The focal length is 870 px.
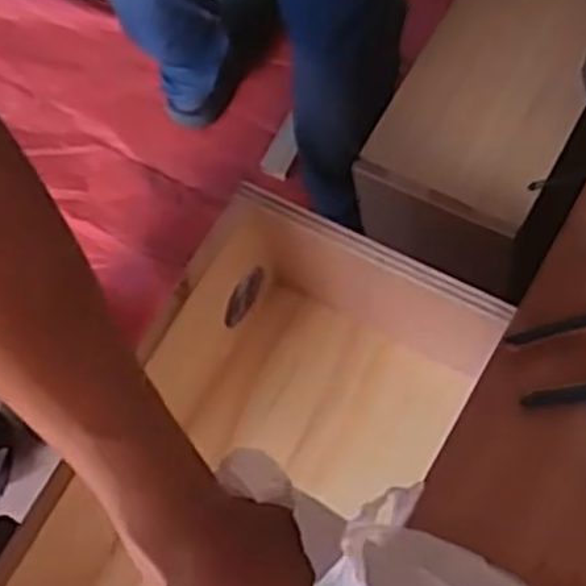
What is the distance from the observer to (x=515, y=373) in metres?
0.551

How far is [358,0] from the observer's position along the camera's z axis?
35.88 inches

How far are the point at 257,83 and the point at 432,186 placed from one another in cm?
57.8

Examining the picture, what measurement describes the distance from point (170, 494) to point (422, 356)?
1.844ft

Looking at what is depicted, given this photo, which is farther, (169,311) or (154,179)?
(154,179)

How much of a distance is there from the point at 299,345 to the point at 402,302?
18.9cm

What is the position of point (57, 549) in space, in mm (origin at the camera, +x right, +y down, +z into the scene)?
(-229, 252, 864)

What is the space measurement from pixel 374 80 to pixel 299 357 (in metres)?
0.327

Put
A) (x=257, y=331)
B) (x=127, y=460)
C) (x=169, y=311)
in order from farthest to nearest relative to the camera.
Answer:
(x=257, y=331), (x=169, y=311), (x=127, y=460)

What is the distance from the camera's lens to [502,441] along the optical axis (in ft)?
1.773

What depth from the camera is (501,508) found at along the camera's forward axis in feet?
1.729

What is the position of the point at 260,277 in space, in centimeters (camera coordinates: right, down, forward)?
(-3.2, -1.5, 88.5)

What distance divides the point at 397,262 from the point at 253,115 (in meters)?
0.679

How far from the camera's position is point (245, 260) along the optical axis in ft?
2.699

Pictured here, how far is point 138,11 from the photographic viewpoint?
3.817ft

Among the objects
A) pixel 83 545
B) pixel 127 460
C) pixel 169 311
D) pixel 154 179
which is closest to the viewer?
pixel 127 460

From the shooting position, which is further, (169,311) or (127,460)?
(169,311)

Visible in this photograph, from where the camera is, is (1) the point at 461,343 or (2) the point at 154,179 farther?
(2) the point at 154,179

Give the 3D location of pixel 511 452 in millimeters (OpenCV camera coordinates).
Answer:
(138, 101, 538)

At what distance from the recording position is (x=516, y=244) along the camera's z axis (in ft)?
2.809

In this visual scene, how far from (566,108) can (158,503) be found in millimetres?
704

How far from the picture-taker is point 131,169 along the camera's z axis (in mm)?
1360

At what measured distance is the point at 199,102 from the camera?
1.339m
